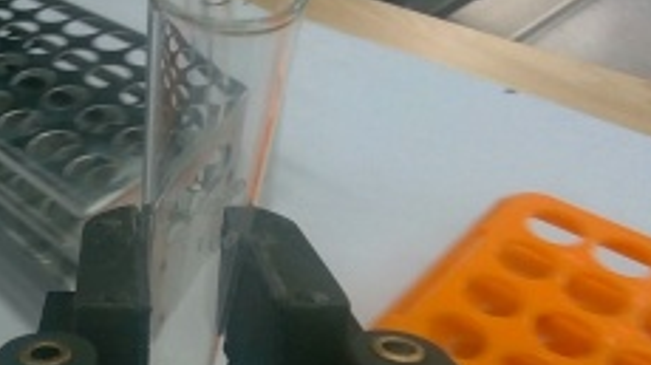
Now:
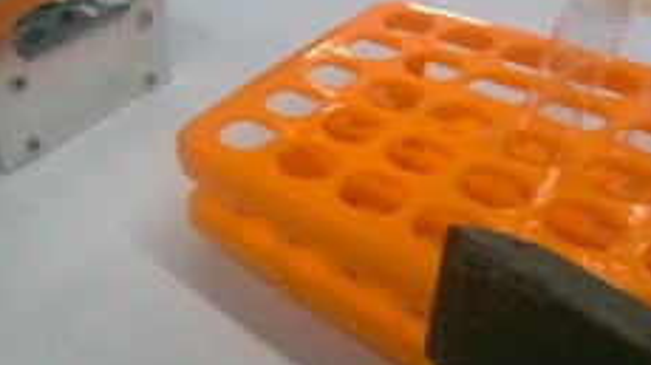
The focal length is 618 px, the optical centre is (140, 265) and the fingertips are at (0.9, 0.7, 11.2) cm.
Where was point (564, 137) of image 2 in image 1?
out of view
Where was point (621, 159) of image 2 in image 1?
out of view
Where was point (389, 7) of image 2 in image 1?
[531, 200]
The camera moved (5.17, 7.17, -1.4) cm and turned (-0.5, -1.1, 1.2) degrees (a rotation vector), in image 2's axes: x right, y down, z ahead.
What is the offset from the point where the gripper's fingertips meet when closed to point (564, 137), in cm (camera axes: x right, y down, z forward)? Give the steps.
In image 1: out of view, so can't triangulate
Depth by eye ≈ 17.2 cm
Right of the camera = (x - centre x) × depth / focal length = (564 - 140) × 17.2 / 618 = 11.8 cm
Down from the camera = (y - centre y) × depth / focal length = (137 - 265) × 17.2 / 618 = -3.6 cm
Offset = (right, down, depth) - fingertips = (11.8, -3.6, 17.2) - (0.9, 0.7, 11.2) = (10.9, -4.3, 6.0) cm
If I closed now, would that point be between the fingertips? no
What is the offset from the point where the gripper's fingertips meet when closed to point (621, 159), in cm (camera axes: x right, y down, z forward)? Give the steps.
In image 1: out of view, so can't triangulate
Depth by eye ≈ 16.4 cm
Right of the camera = (x - centre x) × depth / focal length = (621 - 140) × 16.4 / 618 = 12.8 cm
Down from the camera = (y - centre y) × depth / focal length = (159 - 265) × 16.4 / 618 = -2.8 cm
Offset = (right, down, depth) - fingertips = (12.8, -2.8, 16.4) - (0.9, 0.7, 11.2) = (11.9, -3.5, 5.2) cm
If I closed now, would that point be between the fingertips? no
